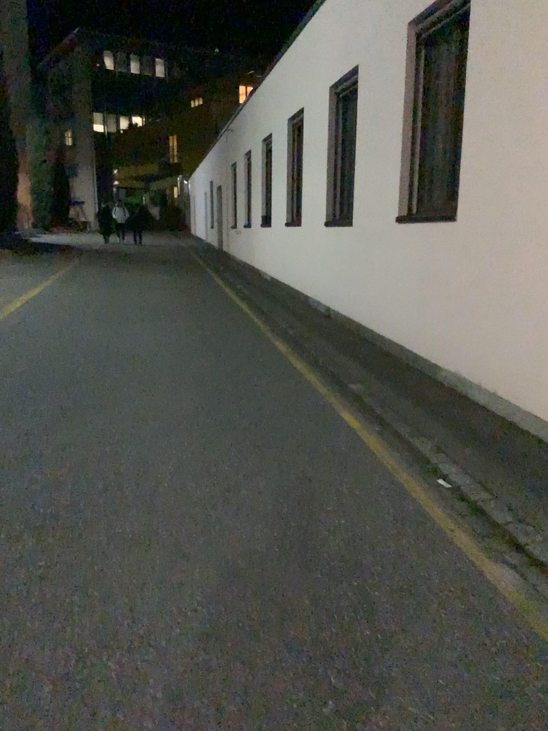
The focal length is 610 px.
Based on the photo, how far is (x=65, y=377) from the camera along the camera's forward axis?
4988 millimetres

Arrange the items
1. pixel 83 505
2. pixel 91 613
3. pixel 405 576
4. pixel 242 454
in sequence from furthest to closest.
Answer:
pixel 242 454
pixel 83 505
pixel 405 576
pixel 91 613

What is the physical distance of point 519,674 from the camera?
1.95 meters

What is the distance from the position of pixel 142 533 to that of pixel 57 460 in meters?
1.00

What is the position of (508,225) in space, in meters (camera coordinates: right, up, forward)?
(1.54, 0.86, 4.00)

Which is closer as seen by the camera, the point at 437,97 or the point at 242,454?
the point at 242,454

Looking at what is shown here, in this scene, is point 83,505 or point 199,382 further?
point 199,382

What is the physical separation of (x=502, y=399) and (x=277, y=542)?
2235 mm

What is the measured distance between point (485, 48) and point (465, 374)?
2.29m

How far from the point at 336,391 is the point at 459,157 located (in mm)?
2008

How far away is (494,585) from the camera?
2414mm

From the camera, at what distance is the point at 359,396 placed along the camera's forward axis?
15.6 feet

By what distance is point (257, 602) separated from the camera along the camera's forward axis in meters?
2.24

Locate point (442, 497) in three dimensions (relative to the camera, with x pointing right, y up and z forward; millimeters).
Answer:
(882, -725, 3170)

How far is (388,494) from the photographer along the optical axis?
318 cm

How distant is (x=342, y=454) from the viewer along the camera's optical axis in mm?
3689

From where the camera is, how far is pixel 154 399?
4527 mm

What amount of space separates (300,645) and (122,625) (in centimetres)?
61

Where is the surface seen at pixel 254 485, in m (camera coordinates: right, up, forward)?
(-0.10, -0.67, 3.21)

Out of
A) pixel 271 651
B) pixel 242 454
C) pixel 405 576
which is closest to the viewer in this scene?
pixel 271 651

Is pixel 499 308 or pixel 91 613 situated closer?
pixel 91 613

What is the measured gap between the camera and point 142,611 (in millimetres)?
2166

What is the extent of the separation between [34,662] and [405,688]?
116cm
